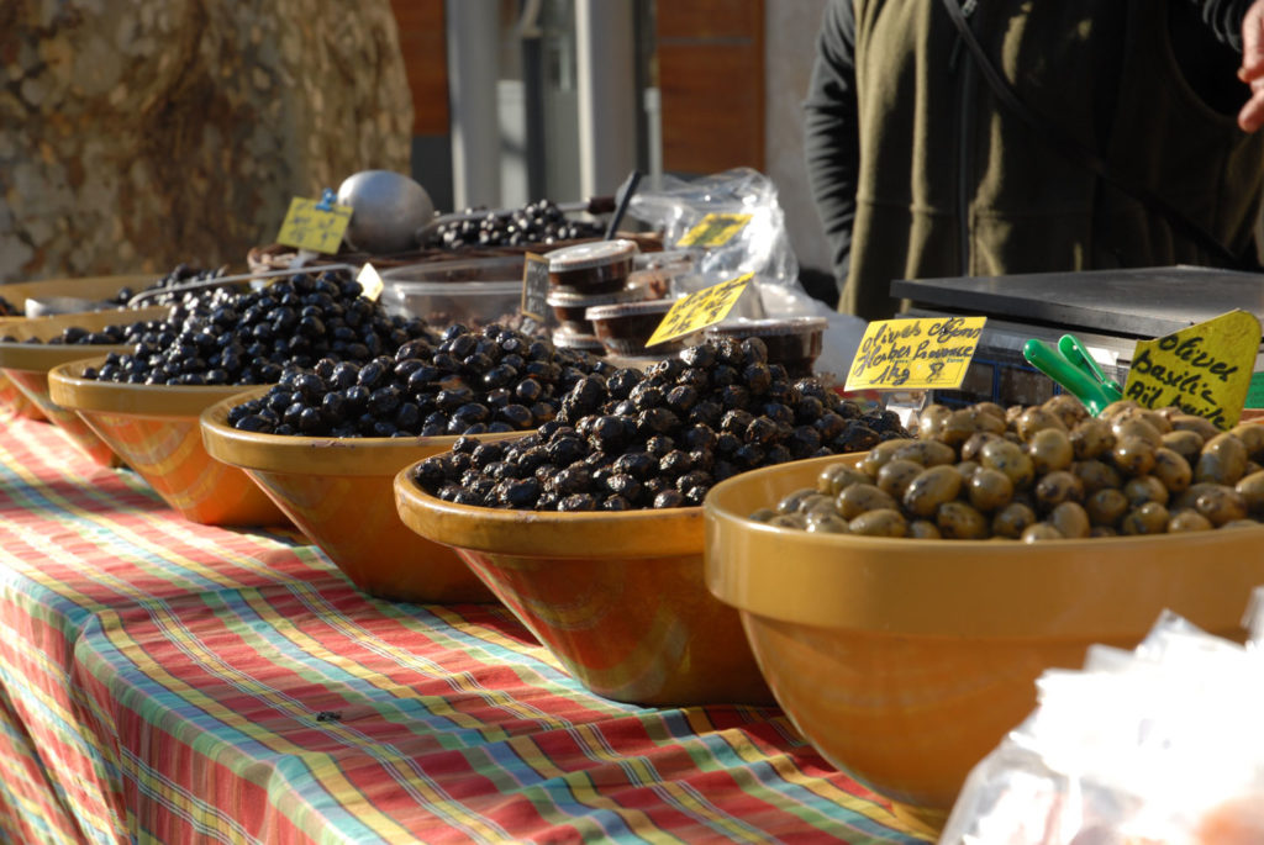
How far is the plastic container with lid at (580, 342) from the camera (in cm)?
165.2
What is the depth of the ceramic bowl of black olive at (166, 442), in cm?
156.8
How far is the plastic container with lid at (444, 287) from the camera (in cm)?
188.8
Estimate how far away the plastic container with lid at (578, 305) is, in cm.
169.3
